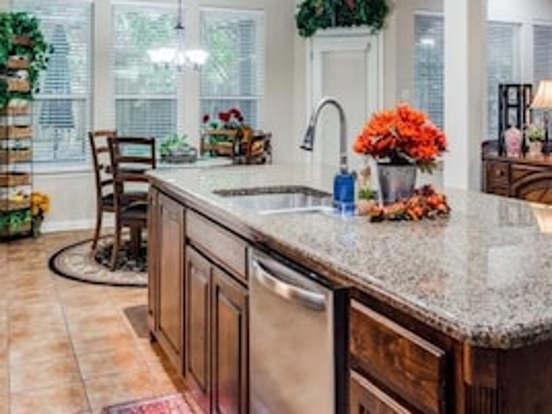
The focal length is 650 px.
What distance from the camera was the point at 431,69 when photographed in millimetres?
7006

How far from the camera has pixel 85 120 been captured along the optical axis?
708cm

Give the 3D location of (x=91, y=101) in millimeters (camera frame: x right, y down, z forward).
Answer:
(-1949, -1151, 7031)

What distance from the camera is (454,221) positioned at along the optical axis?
211cm

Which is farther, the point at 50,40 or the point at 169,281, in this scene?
the point at 50,40

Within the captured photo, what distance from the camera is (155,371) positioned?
11.6ft

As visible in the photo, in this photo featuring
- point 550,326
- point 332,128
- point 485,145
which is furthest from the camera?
point 332,128

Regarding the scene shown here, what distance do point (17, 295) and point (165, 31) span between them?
359cm

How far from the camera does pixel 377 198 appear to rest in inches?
89.1

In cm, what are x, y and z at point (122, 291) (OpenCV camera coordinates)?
(-106, 55, 484)

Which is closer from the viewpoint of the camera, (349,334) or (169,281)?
(349,334)

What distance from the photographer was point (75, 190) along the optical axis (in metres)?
7.03

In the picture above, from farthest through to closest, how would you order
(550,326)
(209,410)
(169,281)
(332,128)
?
(332,128) → (169,281) → (209,410) → (550,326)

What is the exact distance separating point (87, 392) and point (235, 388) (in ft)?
4.03

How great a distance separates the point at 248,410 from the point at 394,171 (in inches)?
35.6

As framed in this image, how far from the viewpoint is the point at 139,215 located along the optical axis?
16.9 feet

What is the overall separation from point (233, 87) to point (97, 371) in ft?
15.5

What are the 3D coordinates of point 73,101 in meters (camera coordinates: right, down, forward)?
(-2.13, -1.15, 7.01)

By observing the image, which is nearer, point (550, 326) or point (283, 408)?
point (550, 326)

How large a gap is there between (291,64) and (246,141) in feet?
4.75

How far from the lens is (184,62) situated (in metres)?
6.36

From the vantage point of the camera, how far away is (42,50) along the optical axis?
242 inches

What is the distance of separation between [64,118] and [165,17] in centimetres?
153
